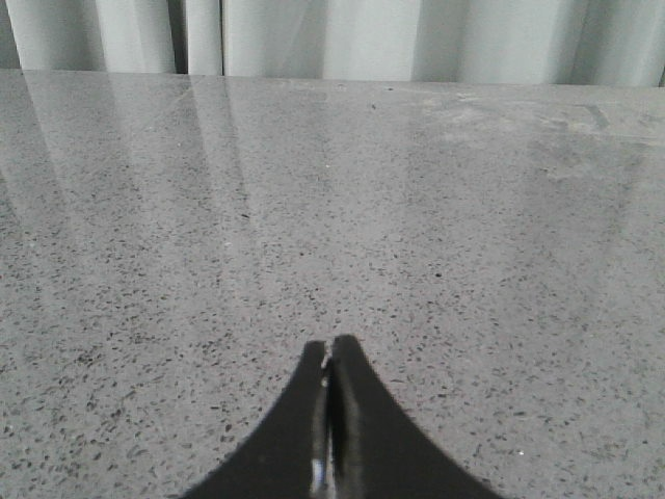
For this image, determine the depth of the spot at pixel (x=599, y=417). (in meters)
0.190 meters
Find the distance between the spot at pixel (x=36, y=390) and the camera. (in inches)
7.8 inches
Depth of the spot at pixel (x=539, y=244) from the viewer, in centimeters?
29.6 centimeters
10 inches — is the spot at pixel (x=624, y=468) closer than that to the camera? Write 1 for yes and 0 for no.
1
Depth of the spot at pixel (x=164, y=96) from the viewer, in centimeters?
54.9 centimeters
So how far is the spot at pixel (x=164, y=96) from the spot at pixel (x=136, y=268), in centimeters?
33.6 centimeters
